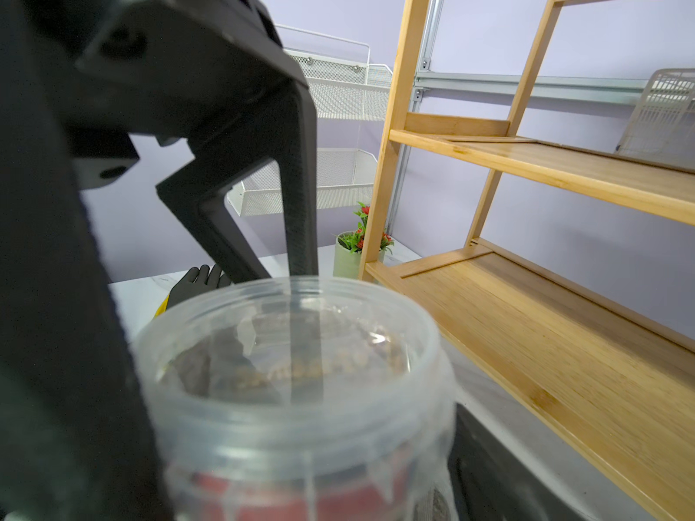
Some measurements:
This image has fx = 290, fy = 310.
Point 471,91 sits 66.0cm from the camera.
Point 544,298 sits 35.4cm from the camera.
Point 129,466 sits 3.6cm from the camera.
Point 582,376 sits 25.8cm from the camera.
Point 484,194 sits 44.3cm from the camera.
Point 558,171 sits 18.5cm from the camera.
